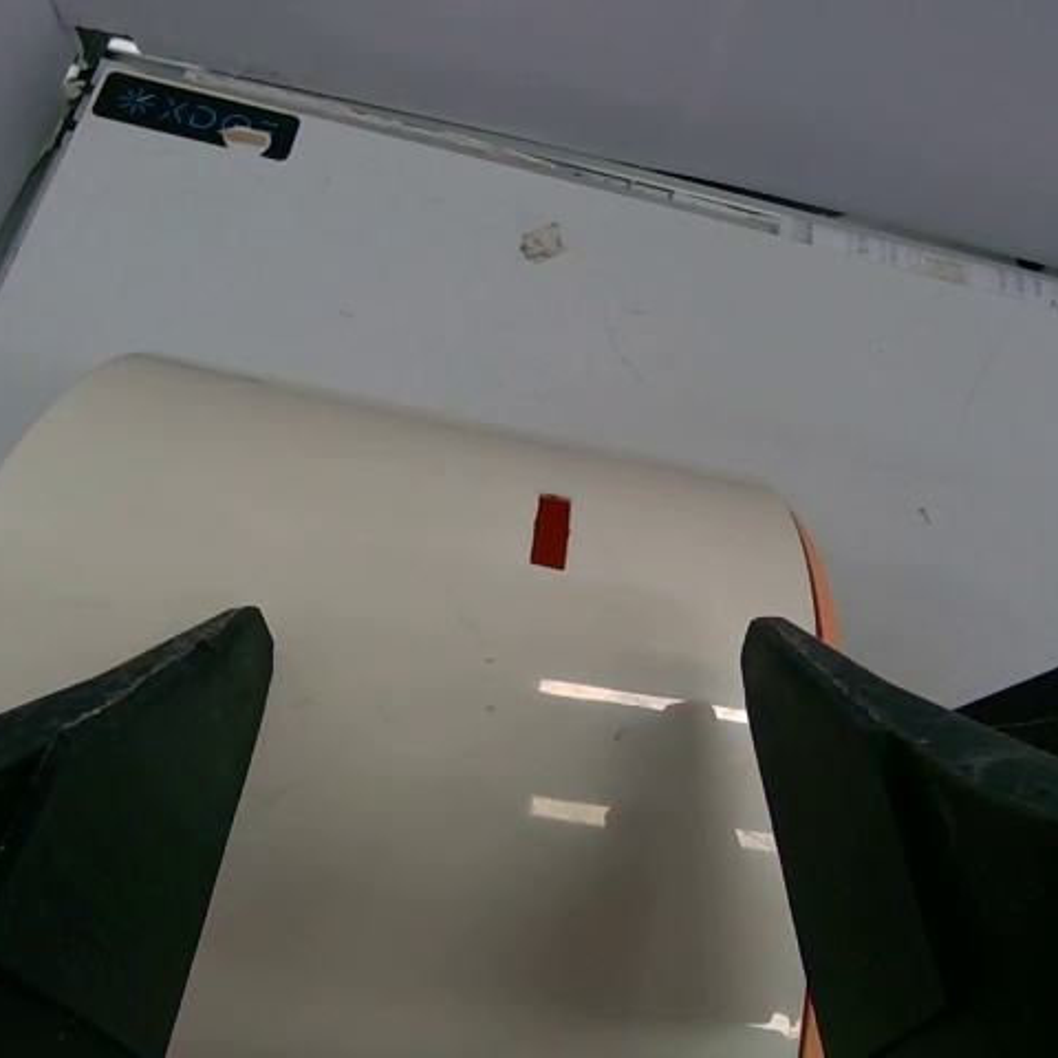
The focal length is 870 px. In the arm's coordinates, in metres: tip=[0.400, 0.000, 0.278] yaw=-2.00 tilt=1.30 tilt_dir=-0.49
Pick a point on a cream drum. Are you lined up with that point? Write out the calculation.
Cream drum: pixel (395, 706)
Where the gripper would land if lowered straight down: (491, 654)
Offset right in the image ~ -0.017 m
Offset up in the image ~ -0.011 m
Image right, in the arm's axes = (cos(yaw), sin(yaw)) = (cos(-2.00), sin(-2.00)) = (-0.416, -0.909)
Image up, in the arm's axes = (-sin(yaw), cos(yaw)) = (0.909, -0.416)
Move = offset right * image right + offset up * image up = -0.017 * (-0.416, -0.909) + (-0.011) * (0.909, -0.416) = (-0.003, 0.020) m
Goal = tip + move = (0.400, 0.000) + (-0.003, 0.020) = (0.397, 0.020) m
Length of the move = sqrt((-0.003)**2 + 0.020**2) = 0.02022 m
Lined up (within 0.02 m)? 0.02022 >= 0.02, so no
